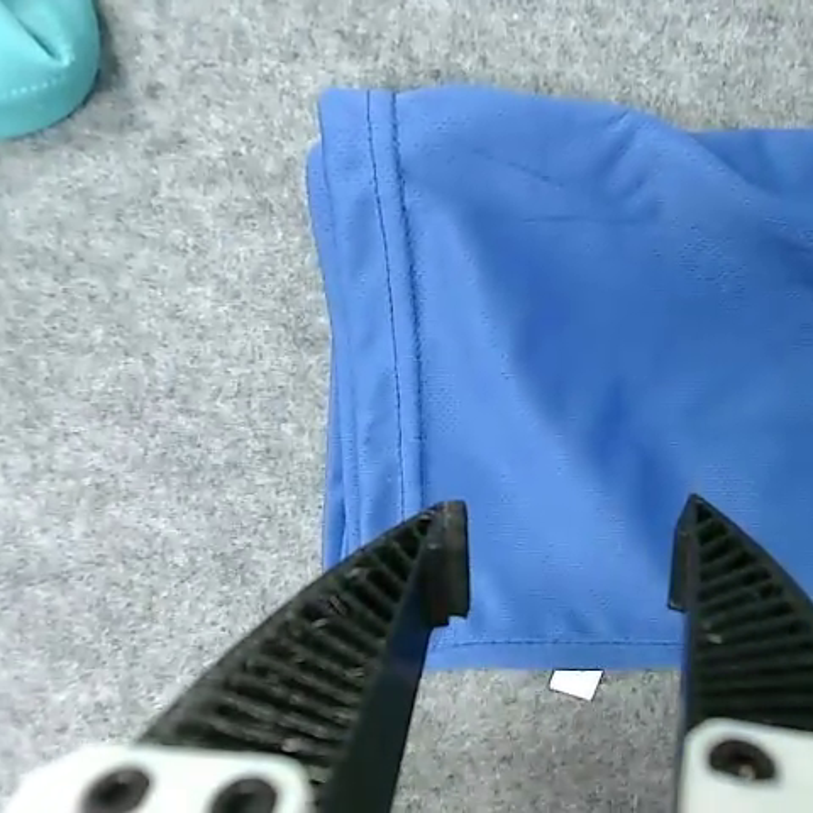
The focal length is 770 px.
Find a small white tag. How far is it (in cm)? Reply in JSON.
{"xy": [576, 685], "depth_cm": 22.5}
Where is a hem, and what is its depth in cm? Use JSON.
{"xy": [381, 305], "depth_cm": 20.5}
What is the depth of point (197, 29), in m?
0.194
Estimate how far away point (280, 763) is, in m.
0.073
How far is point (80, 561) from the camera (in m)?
0.209
